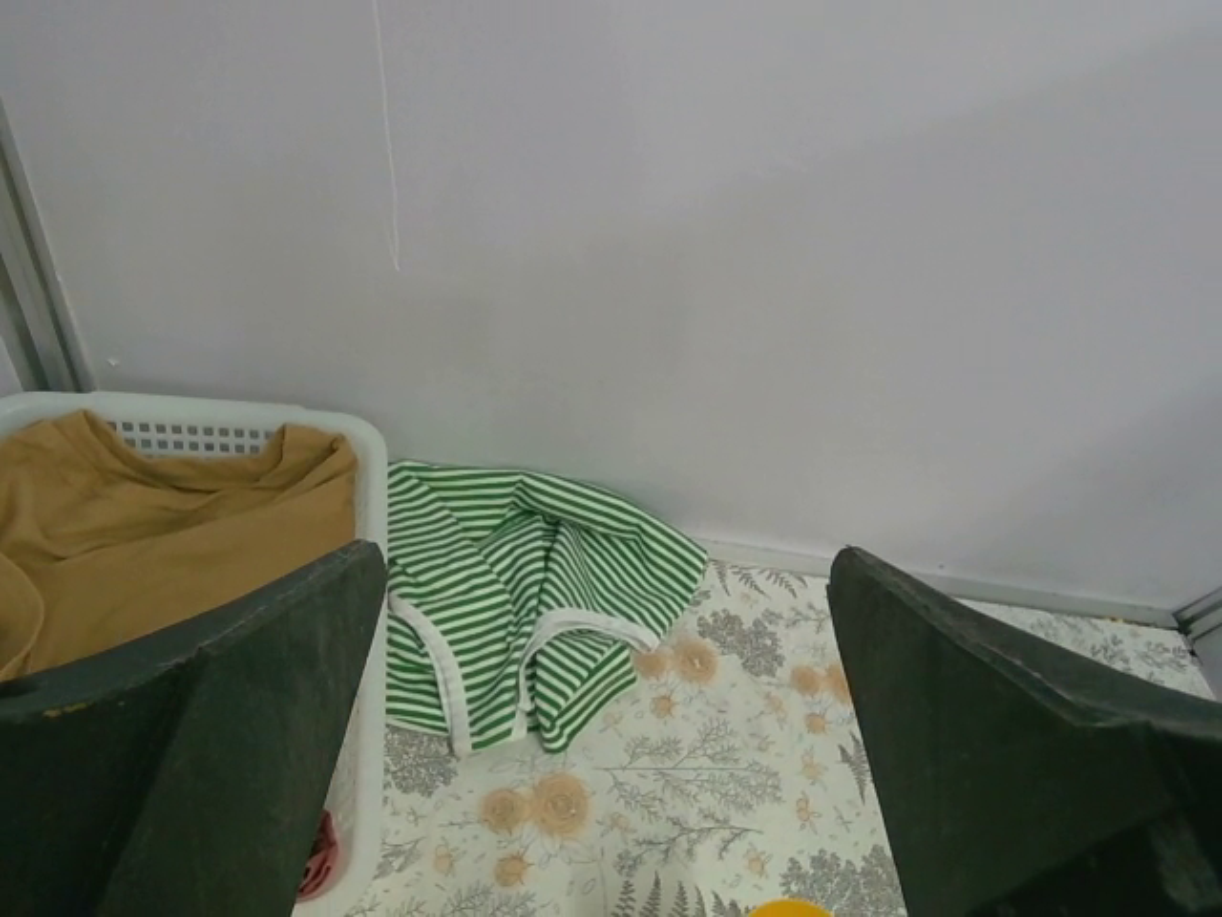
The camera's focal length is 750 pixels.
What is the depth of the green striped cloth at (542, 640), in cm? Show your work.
True size ≈ 21.8 cm
Opposite edges: (540, 735), (548, 477)
Apparent size = sqrt((548 - 540)^2 + (735 - 477)^2) = 258 px
Depth = focal length * true size / apparent size = 750 * 21.8 / 258 = 63.4 cm
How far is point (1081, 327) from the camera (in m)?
0.553
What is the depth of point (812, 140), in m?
0.439
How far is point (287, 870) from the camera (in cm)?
10.9
